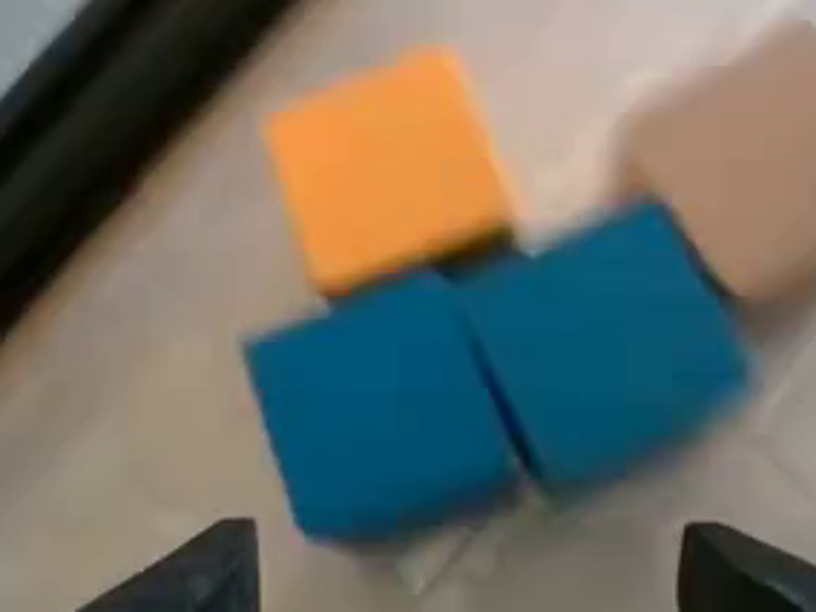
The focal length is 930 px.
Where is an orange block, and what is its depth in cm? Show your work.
Pixel: (386, 162)
Edge pixels: (284, 205), (489, 139)
Span in the image = √((489 − 284)² + (205 − 139)²) = 215 px
Real span ≈ 3.0 cm
Depth = focal length × real span / span in the image = 930 × 3.0 / 215 = 13.0 cm
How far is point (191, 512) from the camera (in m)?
0.162
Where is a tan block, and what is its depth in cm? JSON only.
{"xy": [777, 156], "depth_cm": 12.4}
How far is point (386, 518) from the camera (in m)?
0.123
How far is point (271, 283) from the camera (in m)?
0.168
